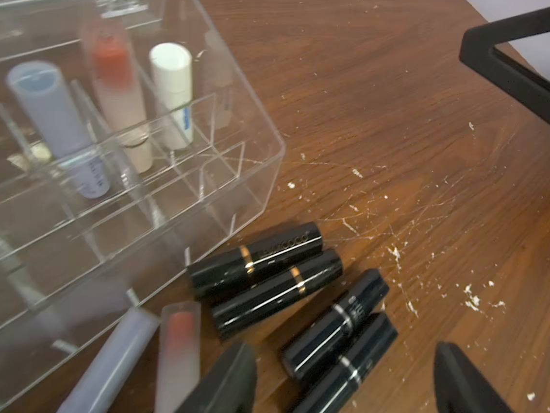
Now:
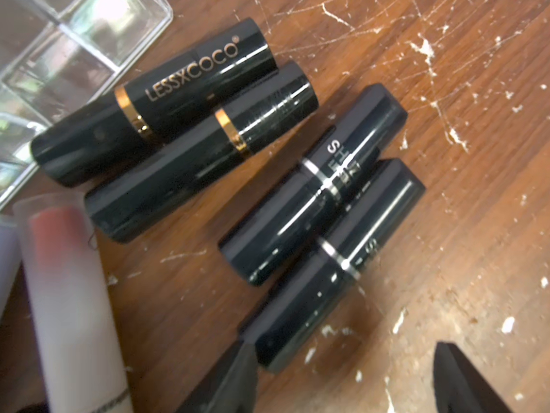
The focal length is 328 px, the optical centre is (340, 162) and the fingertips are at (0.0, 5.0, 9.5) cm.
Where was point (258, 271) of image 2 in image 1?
[304, 371]
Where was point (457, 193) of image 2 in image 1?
[412, 343]
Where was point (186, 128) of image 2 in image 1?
[271, 276]
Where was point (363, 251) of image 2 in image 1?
[365, 367]
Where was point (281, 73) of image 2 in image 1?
[326, 253]
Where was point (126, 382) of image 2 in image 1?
out of view
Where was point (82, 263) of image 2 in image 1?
[196, 349]
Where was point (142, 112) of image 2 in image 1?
[253, 261]
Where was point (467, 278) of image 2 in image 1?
[419, 404]
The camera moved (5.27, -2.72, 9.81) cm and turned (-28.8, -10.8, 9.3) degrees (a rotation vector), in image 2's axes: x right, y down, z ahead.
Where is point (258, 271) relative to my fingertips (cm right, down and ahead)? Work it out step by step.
Match in image 1: (304, 371)
Lens distortion: small
Corrected for the turn = (304, 371) rotated by (28.8, 10.8, -9.3) degrees = (385, 182)
Parallax in x = 385 - 258 = 127 px
Pixels from centre = 385 - 340 = 45 px
Depth = (focal length * move right - pixels from centre * move ahead) / parallax = (328 * 5.27 - 45 * 9.81) / 127 = (1728.56 - 441.45) / 127 = 1287.11 / 127 = 10.1 cm
Right of the camera ≈ -2.5 cm
Down from the camera ≈ 3.1 cm
From the fingertips = (right, down, depth) - fingertips = (-2.5, 3.1, 10.1) - (0.0, 5.0, 9.5) = (-2.5, -1.9, 0.6) cm
Between the fingers? maybe
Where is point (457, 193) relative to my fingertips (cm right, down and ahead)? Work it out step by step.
Match in image 1: (412, 343)
Lens distortion: small, but non-square pixels can throw off triangulation
Depth by eye ≈ 13.5 cm
Right of the camera = (x - centre x) * depth / focal length = (457 - 340) * 13.5 / 328 = 4.8 cm
Down from the camera = (y - centre y) * depth / focal length = (193 - 162) * 13.5 / 328 = 1.3 cm
From the fingertips = (right, down, depth) - fingertips = (4.8, 1.3, 13.5) - (0.0, 5.0, 9.5) = (4.8, -3.7, 4.0) cm
Between the fingers? no
